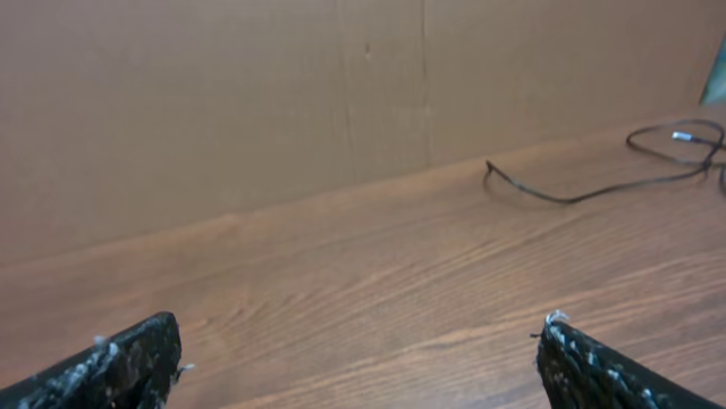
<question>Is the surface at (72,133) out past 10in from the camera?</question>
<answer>yes</answer>
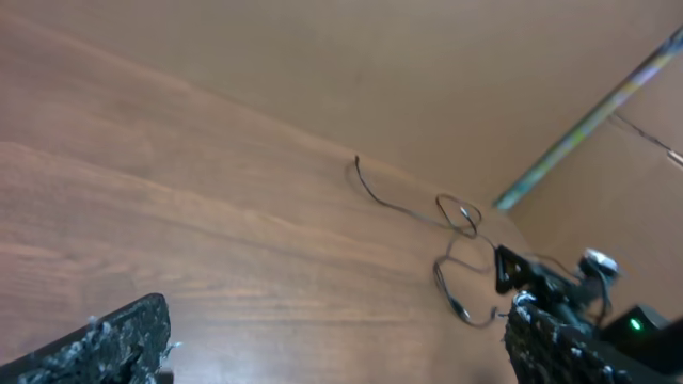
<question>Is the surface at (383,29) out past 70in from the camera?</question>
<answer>no</answer>
